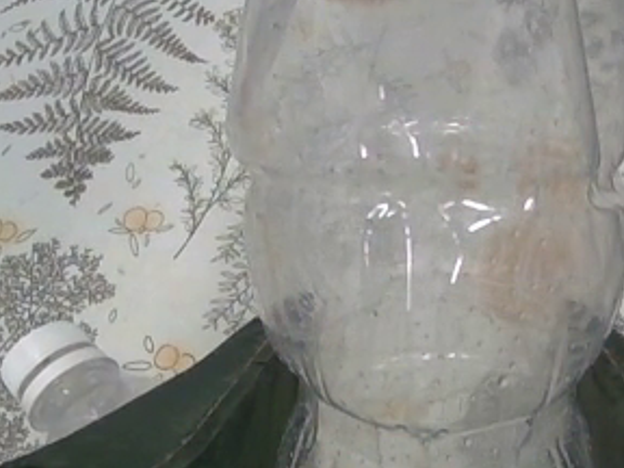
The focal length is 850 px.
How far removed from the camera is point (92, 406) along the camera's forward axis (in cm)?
30.7

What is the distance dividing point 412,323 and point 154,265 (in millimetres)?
271

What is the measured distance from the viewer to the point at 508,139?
88mm

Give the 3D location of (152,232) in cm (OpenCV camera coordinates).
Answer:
(-6.3, -0.1, 35.7)

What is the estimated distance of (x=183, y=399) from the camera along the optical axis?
0.334ft

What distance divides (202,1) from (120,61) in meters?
0.05

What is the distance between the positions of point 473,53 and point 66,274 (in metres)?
0.29

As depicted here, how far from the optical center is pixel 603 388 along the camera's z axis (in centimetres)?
10.2

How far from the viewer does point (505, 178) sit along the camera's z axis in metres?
0.09

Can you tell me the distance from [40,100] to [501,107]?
33.6 centimetres

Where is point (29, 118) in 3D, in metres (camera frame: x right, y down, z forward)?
(-0.120, -0.050, 0.389)

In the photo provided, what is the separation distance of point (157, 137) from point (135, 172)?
1.8 cm

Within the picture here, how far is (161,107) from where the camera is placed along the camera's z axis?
38.0 centimetres

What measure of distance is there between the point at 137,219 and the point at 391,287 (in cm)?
28.1

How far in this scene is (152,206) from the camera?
362 mm

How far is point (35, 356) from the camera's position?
0.29 m

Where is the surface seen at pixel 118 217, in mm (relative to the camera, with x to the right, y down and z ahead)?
(-77, -7, 362)

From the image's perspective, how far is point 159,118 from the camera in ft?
1.24
